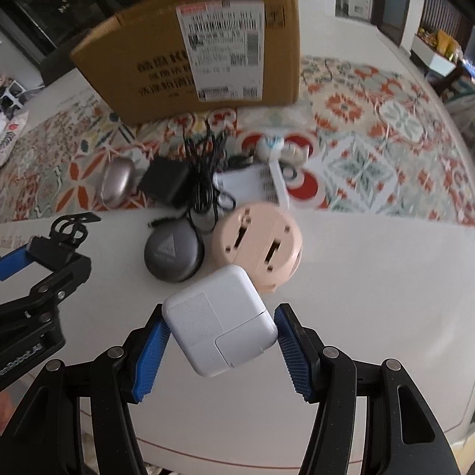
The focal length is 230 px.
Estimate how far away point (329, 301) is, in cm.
17.2
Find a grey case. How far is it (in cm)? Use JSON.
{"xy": [174, 252], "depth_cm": 18.1}
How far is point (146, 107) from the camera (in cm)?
22.6
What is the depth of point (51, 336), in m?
0.081
